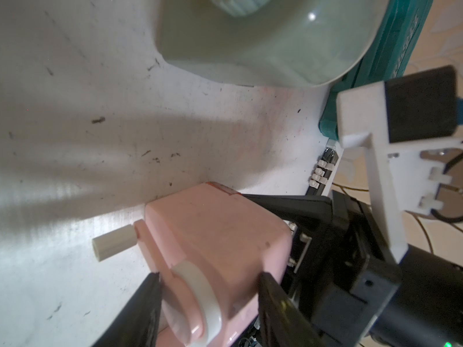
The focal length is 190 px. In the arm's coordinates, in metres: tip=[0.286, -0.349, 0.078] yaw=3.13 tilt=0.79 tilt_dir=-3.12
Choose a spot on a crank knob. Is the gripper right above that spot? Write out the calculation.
Crank knob: pixel (113, 246)
Where the gripper would land: (209, 282)
Offset right in the picture ≈ -0.025 m
Offset up in the picture ≈ 0.005 m
Picture right, in the arm's axes = (cos(yaw), sin(yaw)) = (cos(3.13), sin(3.13)) = (-1.000, 0.012)
Picture up, in the arm's axes = (-sin(yaw), cos(yaw)) = (-0.012, -1.000)
Move = offset right * picture right + offset up * picture up = -0.025 * (-1.000, 0.012) + 0.005 * (-0.012, -1.000) = (0.025, -0.005) m
Target = tip + move = (0.286, -0.349) + (0.025, -0.005) = (0.311, -0.354) m
Distance to move = sqrt(0.025^2 + (-0.005)^2) = 0.025 m
Lined up (within 0.02 m)? 0.025 >= 0.02, so no
